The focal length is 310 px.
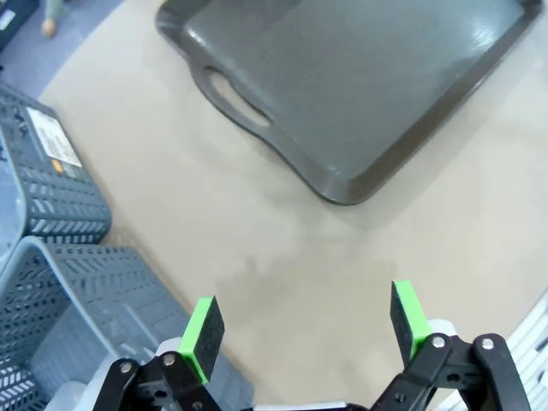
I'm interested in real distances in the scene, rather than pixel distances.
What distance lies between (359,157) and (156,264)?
214 mm

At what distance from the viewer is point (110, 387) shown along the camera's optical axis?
80 millimetres

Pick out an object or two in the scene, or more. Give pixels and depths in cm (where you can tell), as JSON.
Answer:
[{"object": "grey mesh basket", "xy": [51, 197]}, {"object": "bare table", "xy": [258, 258], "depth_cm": 27.3}, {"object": "tray", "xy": [360, 77], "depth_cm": 26.1}]

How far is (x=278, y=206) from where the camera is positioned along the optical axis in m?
0.27

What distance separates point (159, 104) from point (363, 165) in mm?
208

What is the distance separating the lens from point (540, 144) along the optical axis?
0.784 ft

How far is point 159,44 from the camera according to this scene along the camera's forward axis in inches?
11.53

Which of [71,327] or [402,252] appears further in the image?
[71,327]

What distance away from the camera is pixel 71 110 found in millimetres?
306

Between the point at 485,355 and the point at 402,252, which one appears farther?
the point at 402,252

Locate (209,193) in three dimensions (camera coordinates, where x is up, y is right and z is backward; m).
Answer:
(0.015, -0.061, -0.280)

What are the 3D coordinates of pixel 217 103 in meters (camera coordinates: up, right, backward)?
(0.088, -0.048, -0.241)

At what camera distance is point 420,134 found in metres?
0.24

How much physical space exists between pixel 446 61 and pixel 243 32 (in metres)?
0.20

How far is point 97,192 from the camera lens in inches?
11.22

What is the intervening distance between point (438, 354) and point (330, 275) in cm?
18.4

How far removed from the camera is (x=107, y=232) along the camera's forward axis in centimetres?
29.1

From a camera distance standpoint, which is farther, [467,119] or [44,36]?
[44,36]
